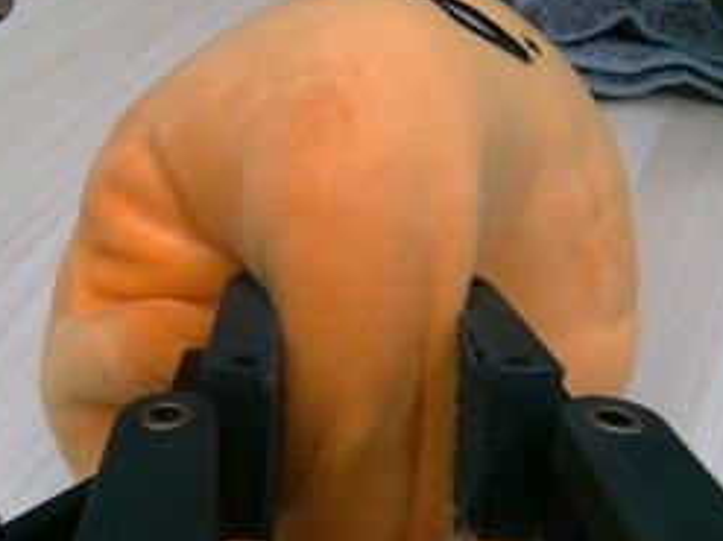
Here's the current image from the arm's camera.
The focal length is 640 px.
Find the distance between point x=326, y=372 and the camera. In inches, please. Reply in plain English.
The distance between the lens and point x=326, y=372 is 3.5 inches.
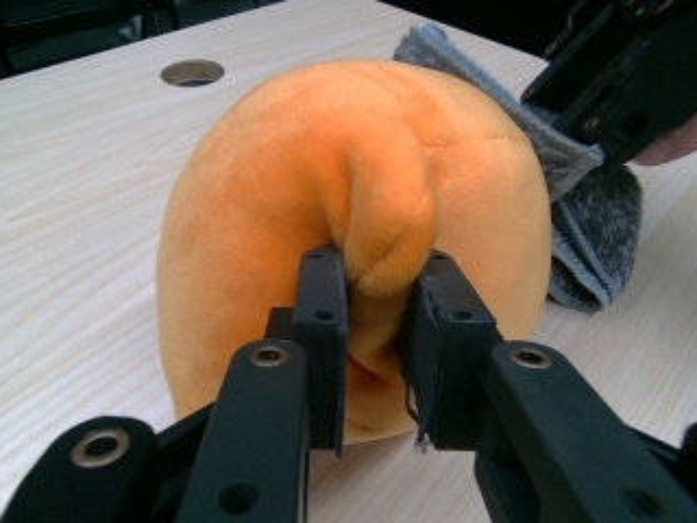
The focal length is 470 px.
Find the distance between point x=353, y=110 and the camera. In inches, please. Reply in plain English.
The distance between the lens and point x=353, y=110 is 3.7 inches.
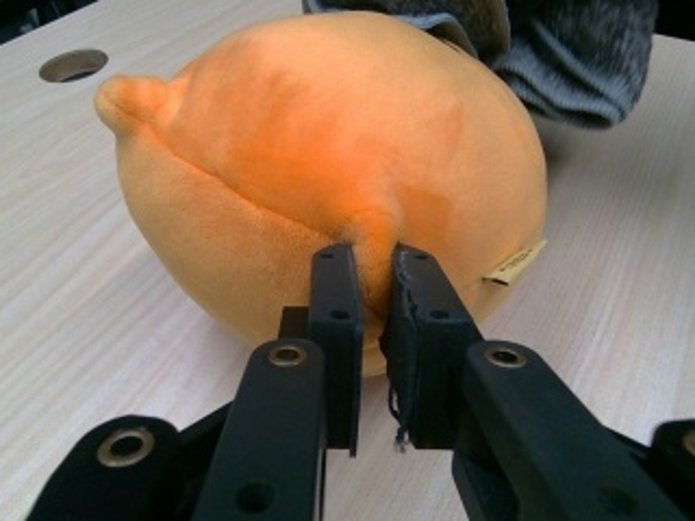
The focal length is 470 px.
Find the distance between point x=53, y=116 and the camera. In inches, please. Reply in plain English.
The distance between the lens and point x=53, y=116 is 11.9 inches.
